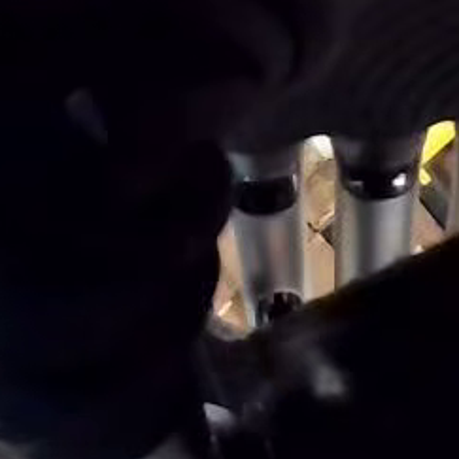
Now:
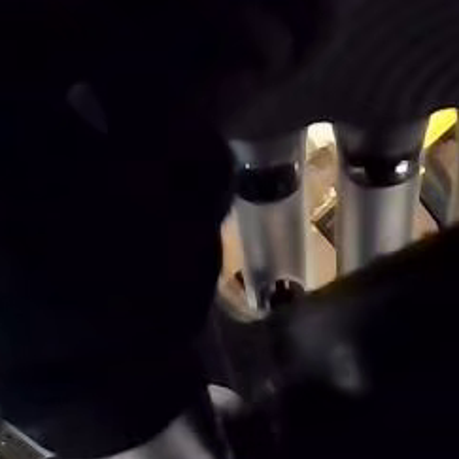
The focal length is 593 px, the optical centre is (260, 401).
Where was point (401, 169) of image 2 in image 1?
on the gripper
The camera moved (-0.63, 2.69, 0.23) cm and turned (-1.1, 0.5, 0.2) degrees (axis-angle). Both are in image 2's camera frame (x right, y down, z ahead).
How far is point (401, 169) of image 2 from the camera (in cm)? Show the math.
Match in image 1: it moves with the camera, so can't triangulate
Depth ≈ 10.2 cm
